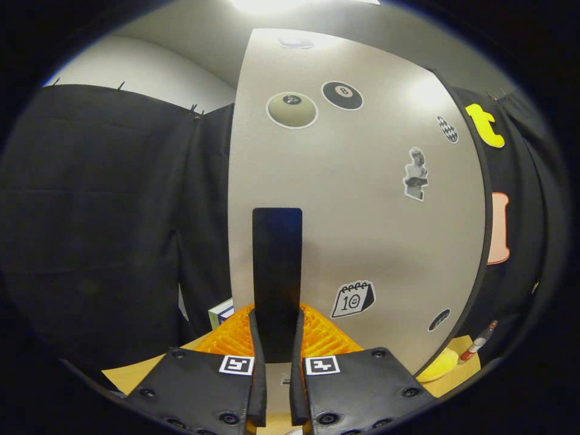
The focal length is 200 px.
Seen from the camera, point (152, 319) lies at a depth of 0.670 m.
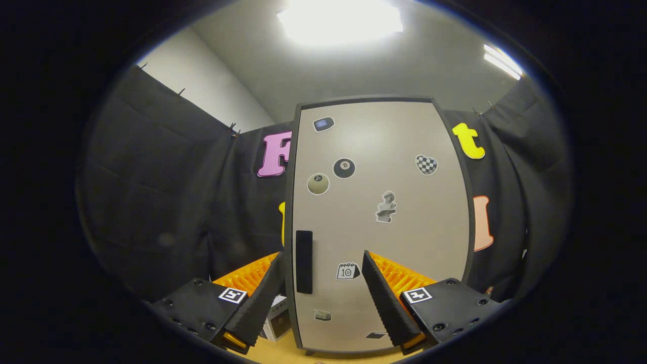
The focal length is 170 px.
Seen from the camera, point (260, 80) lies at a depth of 1.159 m.
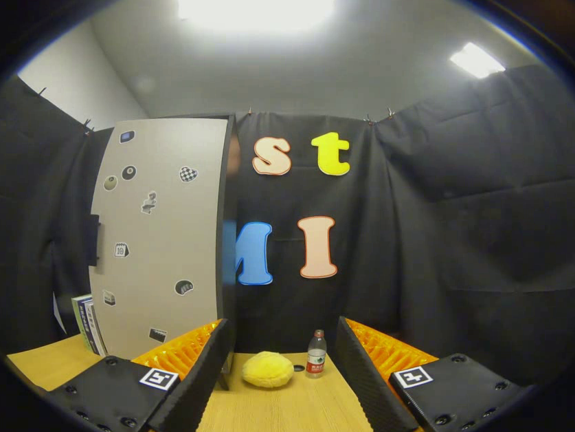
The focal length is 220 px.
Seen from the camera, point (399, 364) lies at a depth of 0.074 m.
